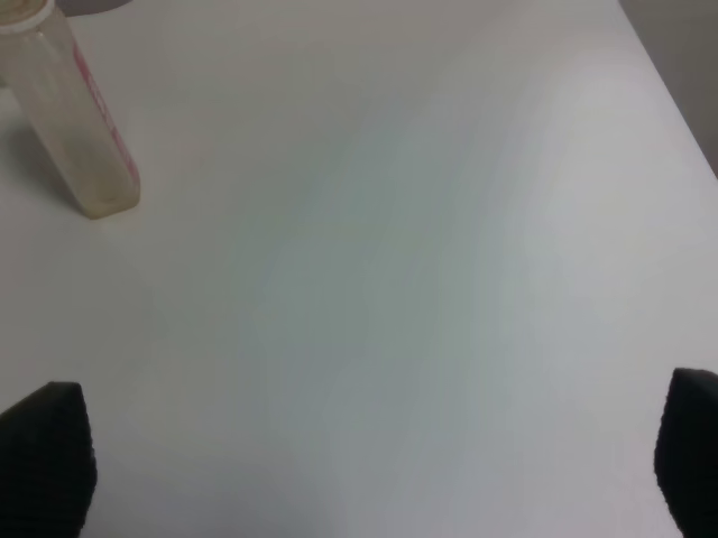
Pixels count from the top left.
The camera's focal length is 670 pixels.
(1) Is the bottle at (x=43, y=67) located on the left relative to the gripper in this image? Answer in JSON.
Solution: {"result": true}
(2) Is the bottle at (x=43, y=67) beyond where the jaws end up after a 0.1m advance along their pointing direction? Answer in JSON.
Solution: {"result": true}
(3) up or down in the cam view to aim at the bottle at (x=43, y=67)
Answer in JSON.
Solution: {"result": "up"}
